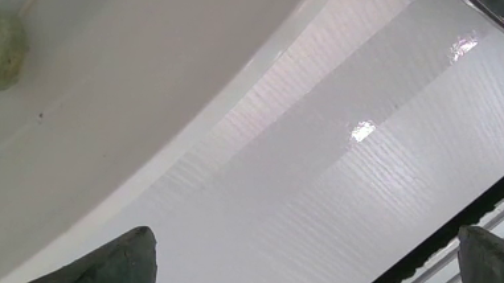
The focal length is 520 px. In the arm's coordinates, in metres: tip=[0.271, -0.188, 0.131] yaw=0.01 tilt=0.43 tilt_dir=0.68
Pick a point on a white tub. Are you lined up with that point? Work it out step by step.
White tub: pixel (152, 16)
Spot straight below the gripper: (221, 78)
Error right in the image ≈ -0.027 m
Error up in the image ≈ 0.036 m
Image right, in the arm's axes = (cos(yaw), sin(yaw)) = (cos(0.01), sin(0.01)) = (1.000, 0.010)
Image up, in the arm's axes = (-sin(yaw), cos(yaw)) = (-0.010, 1.000)
Move = error right * image right + error up * image up = -0.027 * (1.000, 0.010) + 0.036 * (-0.010, 1.000) = (-0.027, 0.036) m
New position = tip + move = (0.271, -0.188) + (-0.027, 0.036) = (0.244, -0.152) m
Distance to move = sqrt((-0.027)^2 + 0.036^2) = 0.045 m
Lined up (within 0.02 m)? 0.045 >= 0.02, so no
